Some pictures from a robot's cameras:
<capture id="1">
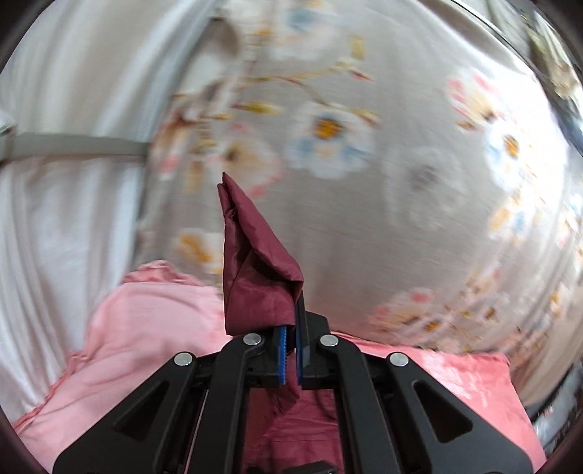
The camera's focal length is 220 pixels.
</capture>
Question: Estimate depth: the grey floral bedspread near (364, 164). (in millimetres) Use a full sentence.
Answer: The grey floral bedspread near (364, 164) is at a depth of 414 mm.

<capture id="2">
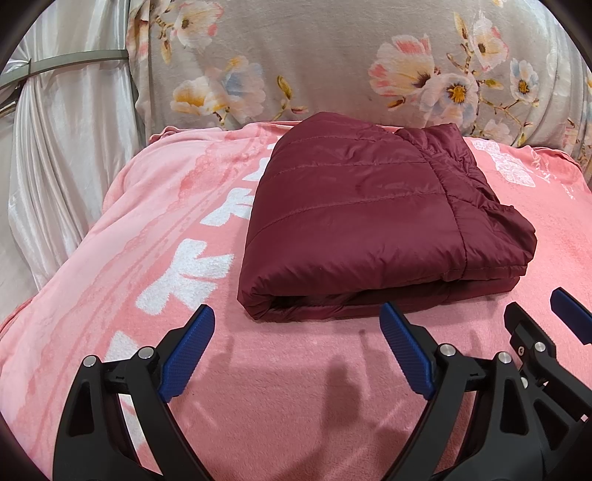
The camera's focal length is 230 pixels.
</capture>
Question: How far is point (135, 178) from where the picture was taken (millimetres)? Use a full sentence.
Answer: Seen from the camera, point (135, 178) lies at a depth of 428 mm.

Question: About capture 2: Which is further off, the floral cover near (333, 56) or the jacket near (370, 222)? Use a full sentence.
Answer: Depth comparison of the floral cover near (333, 56) and the jacket near (370, 222): the farther is the floral cover.

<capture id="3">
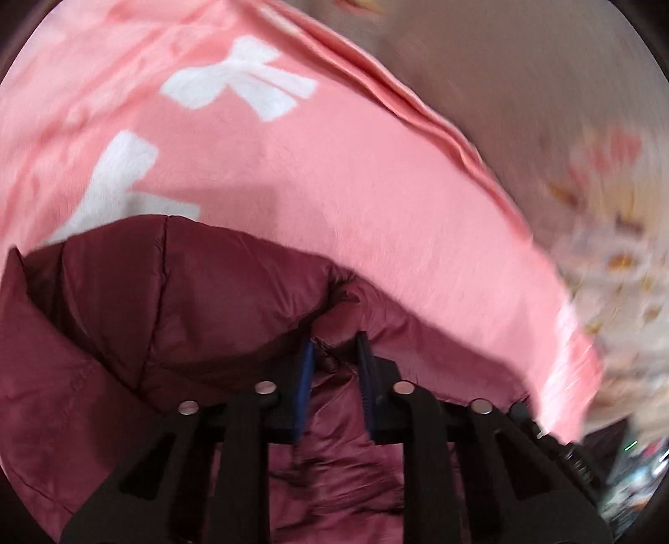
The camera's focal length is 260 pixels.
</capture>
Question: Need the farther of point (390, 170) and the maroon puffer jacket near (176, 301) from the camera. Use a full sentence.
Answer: Checking point (390, 170) against the maroon puffer jacket near (176, 301), the farther from the camera turns out to be point (390, 170).

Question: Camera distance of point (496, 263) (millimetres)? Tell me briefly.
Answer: Point (496, 263) has a depth from the camera of 213 mm.

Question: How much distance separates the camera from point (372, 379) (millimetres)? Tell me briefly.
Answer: The scene depth at point (372, 379) is 87 mm.

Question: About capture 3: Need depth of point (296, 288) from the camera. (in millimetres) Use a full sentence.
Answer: By my estimate, point (296, 288) is 121 mm from the camera.

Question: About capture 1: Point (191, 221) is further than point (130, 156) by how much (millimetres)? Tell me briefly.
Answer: The range offset of point (191, 221) beyond point (130, 156) is 165 mm.

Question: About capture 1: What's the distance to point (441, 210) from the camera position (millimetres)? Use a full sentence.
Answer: Seen from the camera, point (441, 210) lies at a depth of 416 mm.

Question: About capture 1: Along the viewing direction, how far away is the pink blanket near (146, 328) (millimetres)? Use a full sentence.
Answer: Seen from the camera, the pink blanket near (146, 328) lies at a depth of 387 mm.

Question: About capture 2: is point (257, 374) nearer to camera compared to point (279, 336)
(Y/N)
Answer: Y

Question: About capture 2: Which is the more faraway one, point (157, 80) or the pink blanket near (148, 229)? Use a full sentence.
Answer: Out of point (157, 80) and the pink blanket near (148, 229), the one further from the camera is point (157, 80).

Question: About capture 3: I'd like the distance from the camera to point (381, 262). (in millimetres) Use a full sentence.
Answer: Seen from the camera, point (381, 262) lies at a depth of 164 mm.

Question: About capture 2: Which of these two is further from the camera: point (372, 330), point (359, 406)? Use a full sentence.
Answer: Comparing point (359, 406) and point (372, 330), the more distant object is point (372, 330).

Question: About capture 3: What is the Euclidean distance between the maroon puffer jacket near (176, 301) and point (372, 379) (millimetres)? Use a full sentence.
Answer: Point (372, 379) lies at a distance from the maroon puffer jacket near (176, 301) of about 86 mm.

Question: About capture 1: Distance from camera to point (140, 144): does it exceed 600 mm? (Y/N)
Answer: N

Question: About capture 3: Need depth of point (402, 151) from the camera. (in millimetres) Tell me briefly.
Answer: The scene depth at point (402, 151) is 192 mm.

